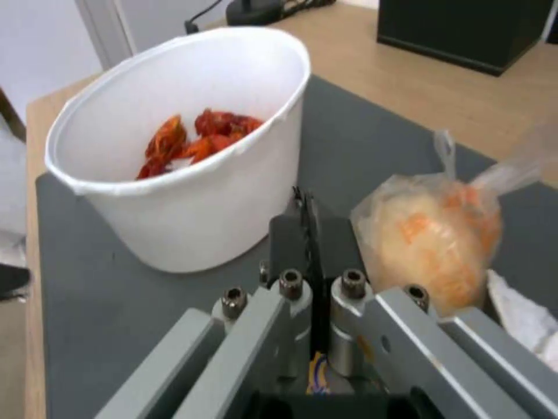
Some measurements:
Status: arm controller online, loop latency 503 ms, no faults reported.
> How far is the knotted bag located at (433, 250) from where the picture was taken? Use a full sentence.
The image puts the knotted bag located at (433, 250) at a depth of 16.7cm.
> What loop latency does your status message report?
503 ms
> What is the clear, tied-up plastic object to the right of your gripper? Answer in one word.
Bag
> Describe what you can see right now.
A white tub with some red and orange items inside and a clear plastic bag of pale and orange contents sit on a dark grey mat on a wooden table, with my gripper in the foreground.
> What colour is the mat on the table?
Dark grey
